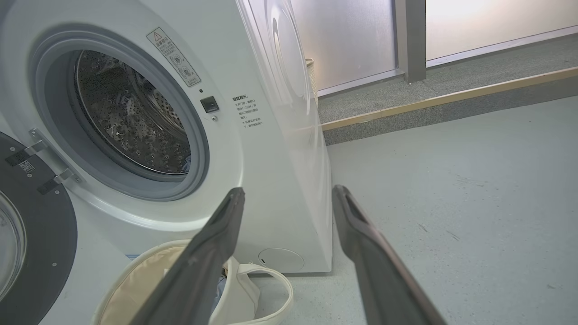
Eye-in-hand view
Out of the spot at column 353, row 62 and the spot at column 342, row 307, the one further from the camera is the spot at column 353, row 62.
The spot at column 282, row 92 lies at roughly 358 mm from the camera.
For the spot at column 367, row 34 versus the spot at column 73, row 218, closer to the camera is the spot at column 73, row 218.
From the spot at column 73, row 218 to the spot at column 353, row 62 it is 1218 mm.
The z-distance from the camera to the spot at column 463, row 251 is 490 mm.
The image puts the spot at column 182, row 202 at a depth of 480 mm.
